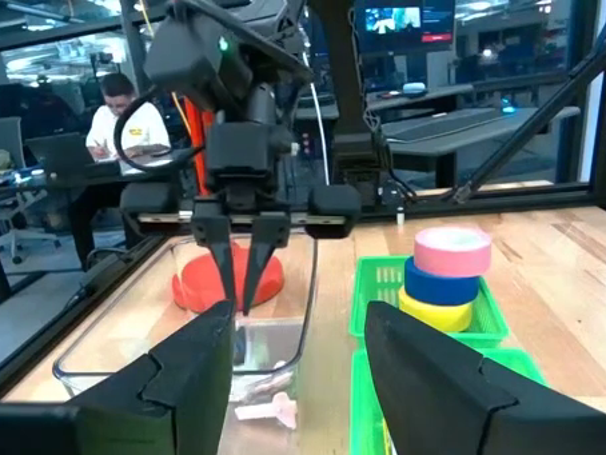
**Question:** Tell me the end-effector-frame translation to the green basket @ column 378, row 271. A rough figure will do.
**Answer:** Measured from the fingertips in the gripper frame, the green basket @ column 378, row 271 lies 12 cm right, 13 cm down and 33 cm forward.

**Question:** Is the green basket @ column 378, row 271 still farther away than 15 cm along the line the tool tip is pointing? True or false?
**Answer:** true

